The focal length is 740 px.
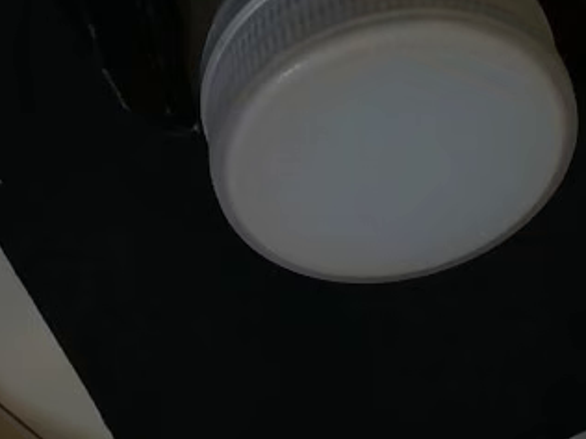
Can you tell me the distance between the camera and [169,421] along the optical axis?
0.758 meters

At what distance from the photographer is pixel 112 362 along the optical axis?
0.761 m

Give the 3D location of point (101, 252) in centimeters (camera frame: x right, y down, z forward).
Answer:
(-19.5, 3.4, 74.6)

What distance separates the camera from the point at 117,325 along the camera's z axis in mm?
754

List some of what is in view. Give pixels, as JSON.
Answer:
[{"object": "smooth white plastic lid", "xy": [392, 136]}]

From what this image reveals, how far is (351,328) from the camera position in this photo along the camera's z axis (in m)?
0.709

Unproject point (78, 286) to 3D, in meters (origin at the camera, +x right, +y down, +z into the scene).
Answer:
(-0.221, 0.069, 0.756)

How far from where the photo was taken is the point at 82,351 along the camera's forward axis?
767 mm

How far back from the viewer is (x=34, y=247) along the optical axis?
76.0 cm

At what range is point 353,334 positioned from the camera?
71.0 centimetres

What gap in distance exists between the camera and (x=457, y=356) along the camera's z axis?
2.283 ft
